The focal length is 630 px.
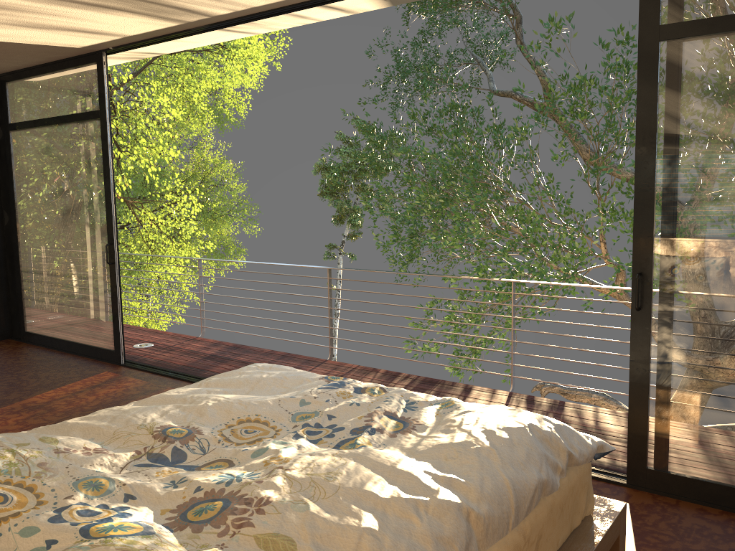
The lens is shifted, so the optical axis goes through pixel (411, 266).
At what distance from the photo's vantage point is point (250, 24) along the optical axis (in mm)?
4385

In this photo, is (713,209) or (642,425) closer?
(713,209)

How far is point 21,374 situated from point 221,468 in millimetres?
4024

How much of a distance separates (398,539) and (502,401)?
2.81 meters

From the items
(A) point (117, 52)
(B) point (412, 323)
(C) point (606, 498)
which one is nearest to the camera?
(C) point (606, 498)

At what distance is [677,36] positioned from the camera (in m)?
2.63

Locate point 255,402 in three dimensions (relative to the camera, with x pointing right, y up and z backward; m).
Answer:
(-0.56, -0.49, -2.29)

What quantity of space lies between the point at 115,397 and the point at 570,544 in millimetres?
3447

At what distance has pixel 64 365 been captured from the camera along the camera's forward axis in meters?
5.18

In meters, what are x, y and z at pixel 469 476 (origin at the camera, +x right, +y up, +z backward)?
(0.15, -0.57, -1.72)

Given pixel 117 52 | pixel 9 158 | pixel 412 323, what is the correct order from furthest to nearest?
pixel 412 323, pixel 9 158, pixel 117 52

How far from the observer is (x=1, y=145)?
5.99 meters

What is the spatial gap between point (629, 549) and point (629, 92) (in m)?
4.95

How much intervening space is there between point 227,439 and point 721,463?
80.2 inches

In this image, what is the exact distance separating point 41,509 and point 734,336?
249 cm

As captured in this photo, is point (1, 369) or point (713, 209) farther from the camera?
point (1, 369)

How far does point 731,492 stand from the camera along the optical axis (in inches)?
105

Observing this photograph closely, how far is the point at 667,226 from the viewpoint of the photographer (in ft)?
8.94

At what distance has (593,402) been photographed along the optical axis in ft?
39.5

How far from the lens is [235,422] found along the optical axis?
2.16 m

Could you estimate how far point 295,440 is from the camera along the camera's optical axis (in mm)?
2009

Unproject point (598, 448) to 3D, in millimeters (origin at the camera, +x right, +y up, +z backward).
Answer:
(649, -635, -2203)
